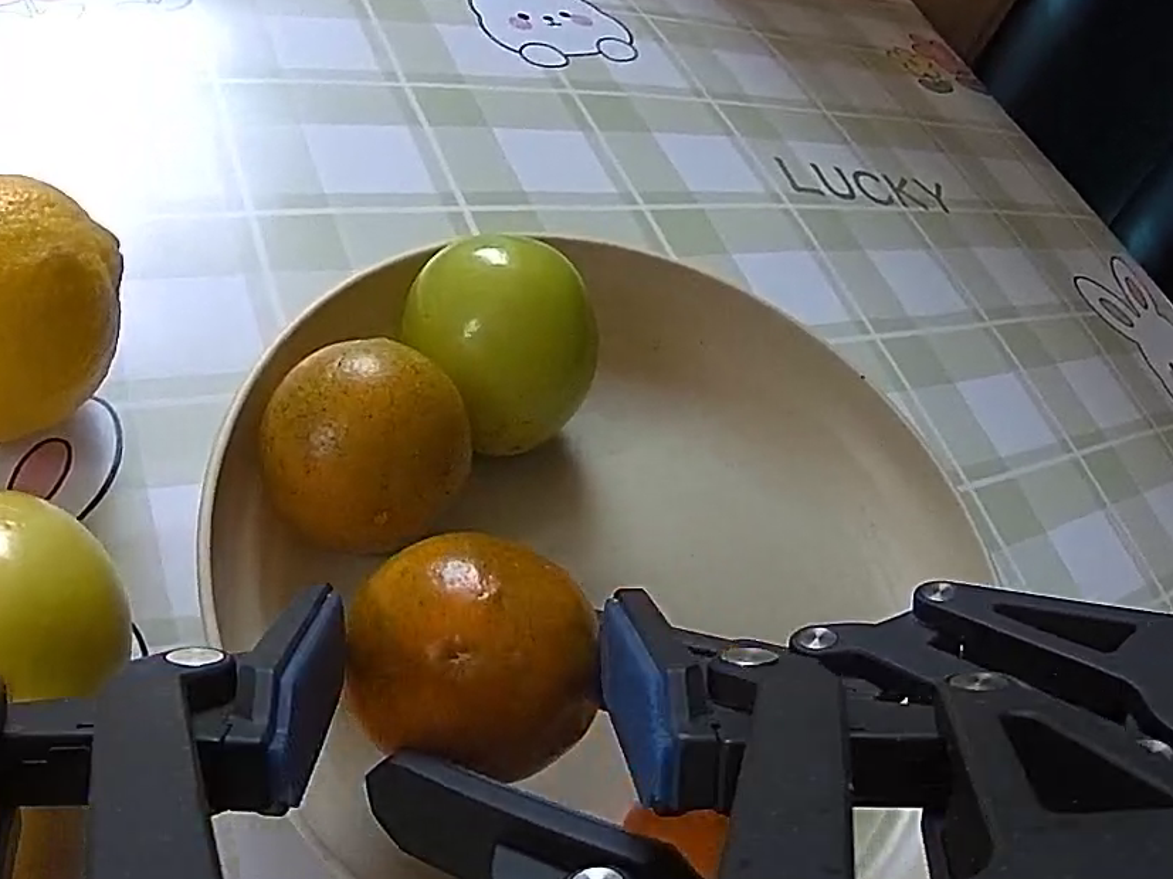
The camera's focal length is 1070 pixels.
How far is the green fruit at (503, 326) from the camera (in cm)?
23.5
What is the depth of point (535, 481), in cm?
24.8
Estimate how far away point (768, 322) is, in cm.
27.8
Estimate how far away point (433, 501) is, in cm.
20.5
